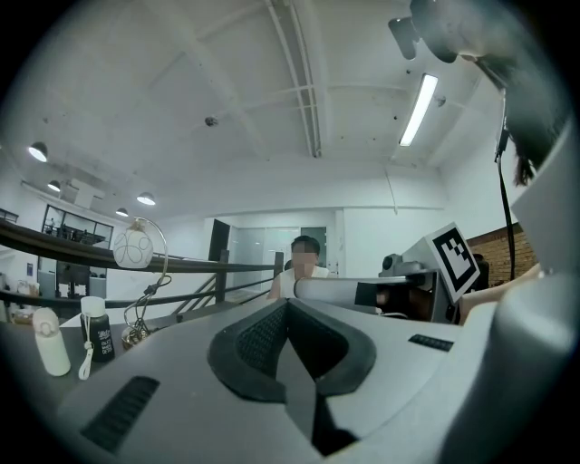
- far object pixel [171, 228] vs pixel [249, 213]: pixel [171, 228]
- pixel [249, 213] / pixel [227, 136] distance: 1.76 m
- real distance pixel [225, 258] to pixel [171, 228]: 2.94 m
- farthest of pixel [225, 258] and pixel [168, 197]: pixel [168, 197]
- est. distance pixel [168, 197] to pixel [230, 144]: 2.97 m
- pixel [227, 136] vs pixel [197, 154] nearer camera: pixel [227, 136]
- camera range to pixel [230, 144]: 2.66 m
